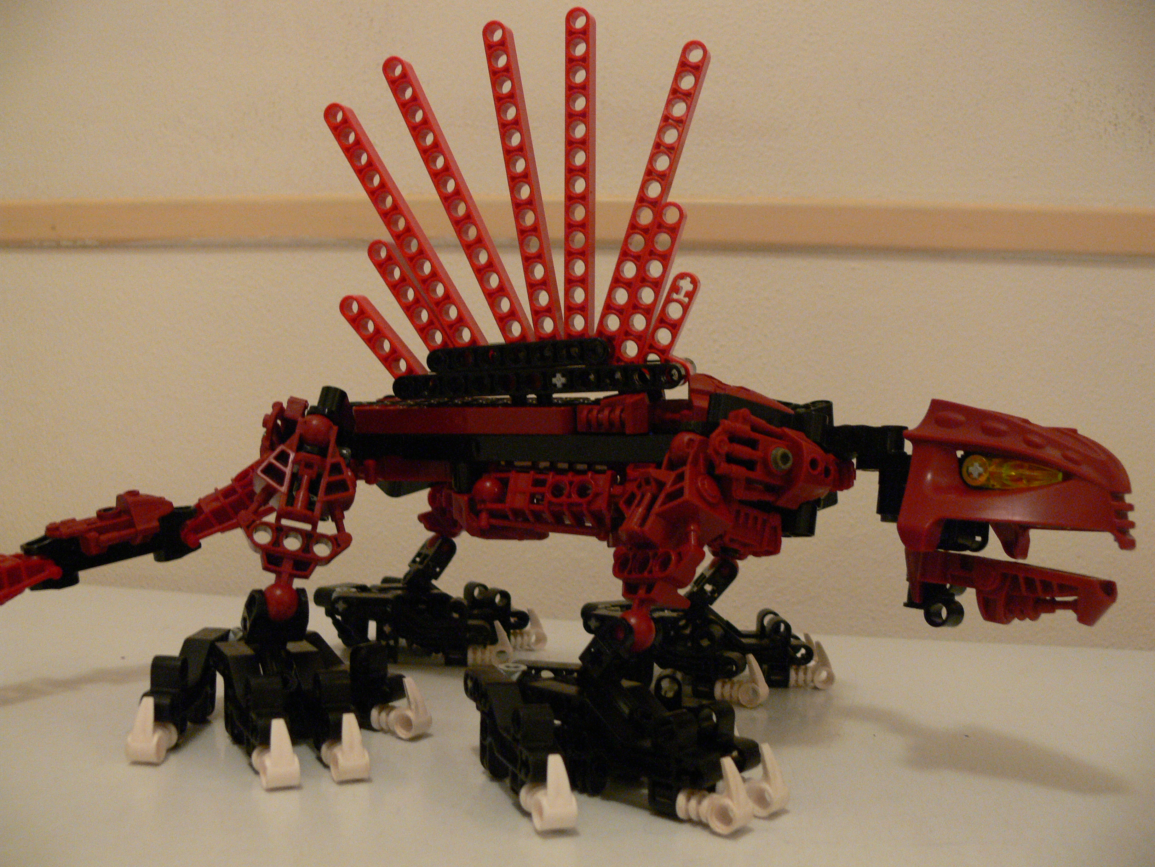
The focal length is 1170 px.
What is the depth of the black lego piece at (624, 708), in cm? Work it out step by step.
Edges: (480, 744), (759, 744)
True size ≈ 6.8 cm
Size in pixels = 759 - 480 = 279 px
Distance = focal length · true size / size in pixels = 1170 · 6.8 / 279 = 28.5 cm
